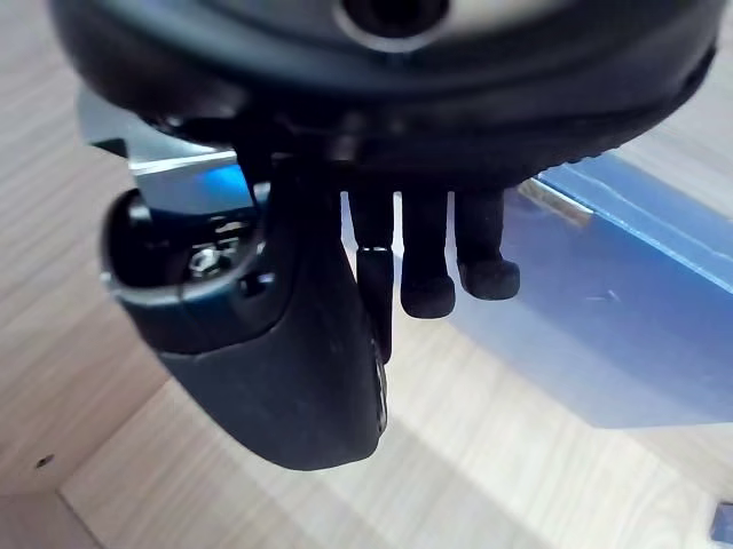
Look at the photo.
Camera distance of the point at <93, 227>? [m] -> 0.216 m
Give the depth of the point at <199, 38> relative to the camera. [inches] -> 1.5 in
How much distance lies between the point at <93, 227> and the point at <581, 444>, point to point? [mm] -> 469 mm
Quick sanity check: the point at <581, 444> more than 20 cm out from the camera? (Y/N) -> Y
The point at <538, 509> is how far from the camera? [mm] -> 343 mm
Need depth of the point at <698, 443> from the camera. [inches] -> 12.0 in
